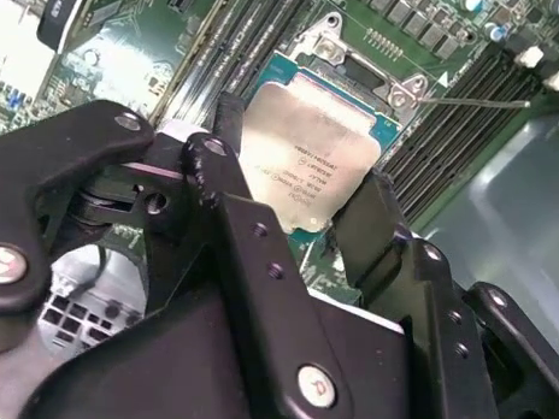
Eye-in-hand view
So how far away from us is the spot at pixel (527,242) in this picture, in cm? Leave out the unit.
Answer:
22.6
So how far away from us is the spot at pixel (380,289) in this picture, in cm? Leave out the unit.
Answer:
12.2
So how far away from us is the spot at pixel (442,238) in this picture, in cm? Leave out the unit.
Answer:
27.8
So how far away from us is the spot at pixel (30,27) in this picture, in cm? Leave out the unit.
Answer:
22.6
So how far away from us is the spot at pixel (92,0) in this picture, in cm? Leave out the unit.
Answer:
16.4
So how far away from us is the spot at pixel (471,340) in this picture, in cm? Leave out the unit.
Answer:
9.2
